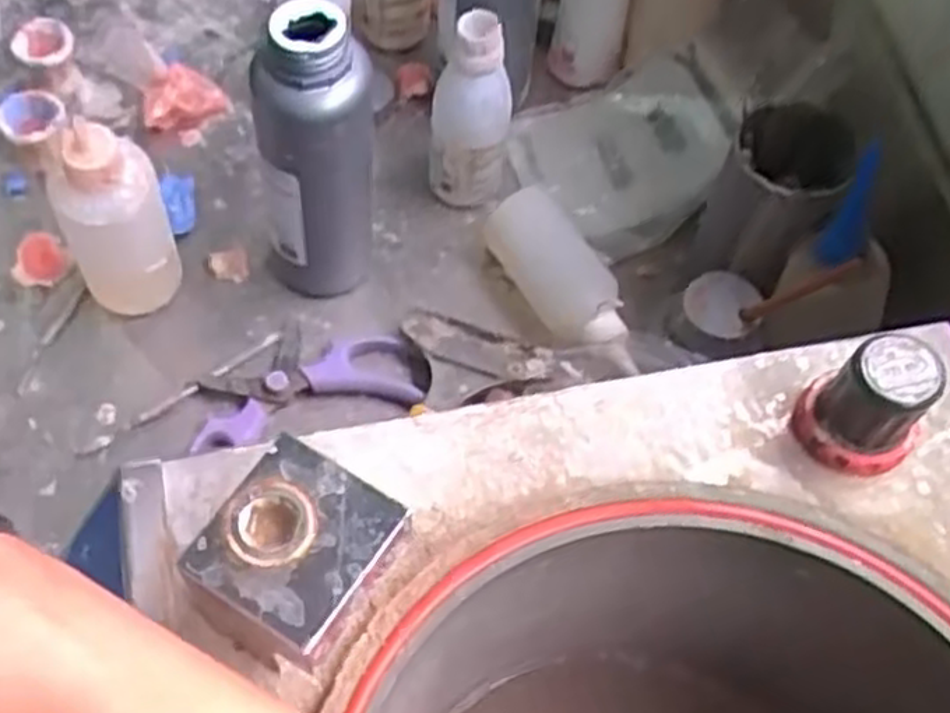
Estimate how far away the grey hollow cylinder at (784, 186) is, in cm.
56.4
